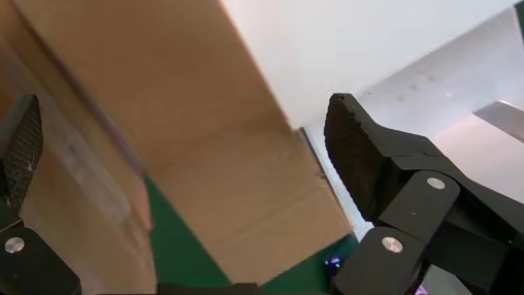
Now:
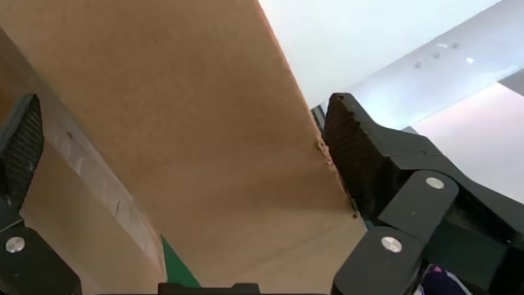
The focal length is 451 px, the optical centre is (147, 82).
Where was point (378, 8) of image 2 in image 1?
[346, 42]
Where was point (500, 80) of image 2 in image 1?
[475, 112]
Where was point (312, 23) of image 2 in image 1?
[287, 54]
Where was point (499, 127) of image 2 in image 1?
[476, 157]
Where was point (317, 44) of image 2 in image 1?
[292, 74]
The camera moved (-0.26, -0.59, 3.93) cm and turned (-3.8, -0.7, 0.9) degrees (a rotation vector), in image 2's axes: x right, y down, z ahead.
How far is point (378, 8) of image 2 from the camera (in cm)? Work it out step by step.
Match in image 1: (346, 42)
Lens distortion: small
Corrected for the turn = (346, 42) rotated by (3.8, 0.7, -0.9) degrees = (353, 8)
Disparity in x = 353 − 378 = -25 px
Pixels from centre = 353 − 147 = 206 px
Depth = (focal length × move right − pixels from centre × move ahead) ÷ disparity = (451 × (-0.26) − 206 × 3.93) ÷ (-25) = (-117.26 − 809.58) ÷ (-25) = -926.84 ÷ (-25) = 37.1 cm
